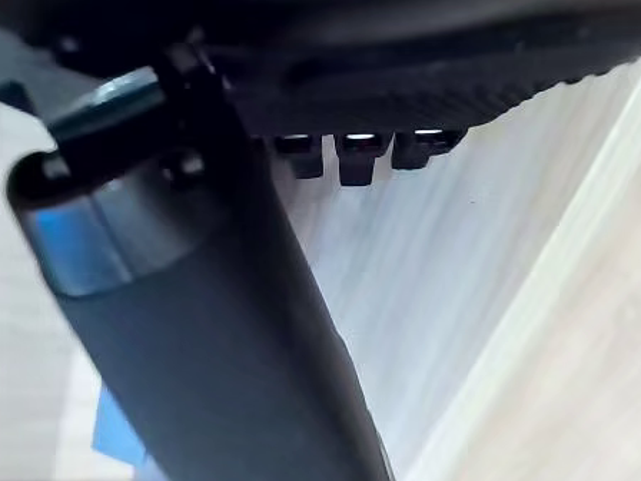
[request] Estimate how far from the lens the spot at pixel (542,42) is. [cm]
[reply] About 5.1 cm from the camera.
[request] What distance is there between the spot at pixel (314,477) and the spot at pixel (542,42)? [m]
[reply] Roughly 0.067 m.
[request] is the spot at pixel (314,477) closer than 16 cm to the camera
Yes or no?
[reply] Yes
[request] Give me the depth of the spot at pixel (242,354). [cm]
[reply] 5.7 cm.
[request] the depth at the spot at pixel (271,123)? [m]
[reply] About 0.070 m.
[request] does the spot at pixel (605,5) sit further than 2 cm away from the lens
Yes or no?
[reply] Yes
